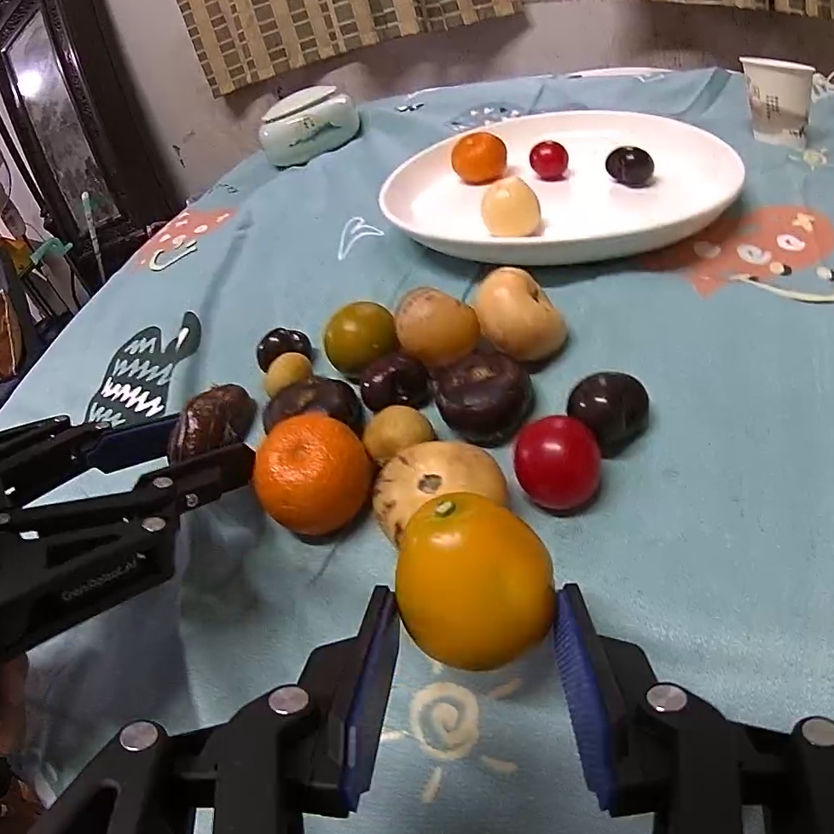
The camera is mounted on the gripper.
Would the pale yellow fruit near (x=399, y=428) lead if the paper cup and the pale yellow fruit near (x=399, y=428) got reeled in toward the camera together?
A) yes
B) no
A)
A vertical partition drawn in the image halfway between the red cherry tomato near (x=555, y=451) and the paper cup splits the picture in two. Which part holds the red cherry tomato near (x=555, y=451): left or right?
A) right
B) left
B)
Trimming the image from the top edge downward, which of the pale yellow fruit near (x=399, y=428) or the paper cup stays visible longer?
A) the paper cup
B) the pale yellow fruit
B)
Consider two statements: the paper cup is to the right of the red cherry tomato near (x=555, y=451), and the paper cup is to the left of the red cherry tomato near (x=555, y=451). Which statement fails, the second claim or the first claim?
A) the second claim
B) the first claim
A)
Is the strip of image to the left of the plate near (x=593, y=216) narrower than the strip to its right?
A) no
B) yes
A)
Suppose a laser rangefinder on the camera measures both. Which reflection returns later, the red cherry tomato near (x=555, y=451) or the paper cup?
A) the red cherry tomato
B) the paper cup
B)
